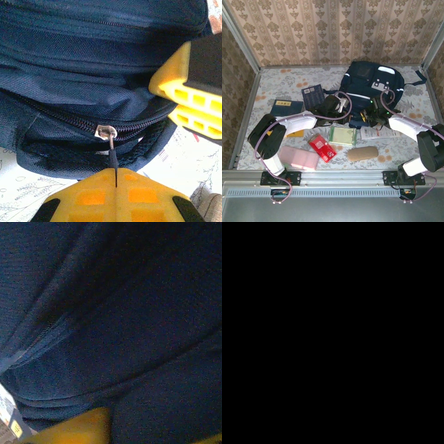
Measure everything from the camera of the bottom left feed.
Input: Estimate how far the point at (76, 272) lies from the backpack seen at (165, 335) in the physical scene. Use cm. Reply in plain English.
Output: A string stretched from the backpack seen at (165, 335) to the point at (76, 272) would measure 4.2 cm.
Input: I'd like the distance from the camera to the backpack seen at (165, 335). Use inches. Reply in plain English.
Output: The backpack seen at (165, 335) has a depth from the camera of 3.3 in.
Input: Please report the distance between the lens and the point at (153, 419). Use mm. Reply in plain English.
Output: The z-distance from the camera to the point at (153, 419) is 72 mm.
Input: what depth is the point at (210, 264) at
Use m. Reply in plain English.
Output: The point at (210, 264) has a depth from the camera of 0.071 m.
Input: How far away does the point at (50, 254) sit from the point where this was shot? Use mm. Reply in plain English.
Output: In camera coordinates, the point at (50, 254) has a depth of 90 mm.
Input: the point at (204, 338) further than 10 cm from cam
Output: no
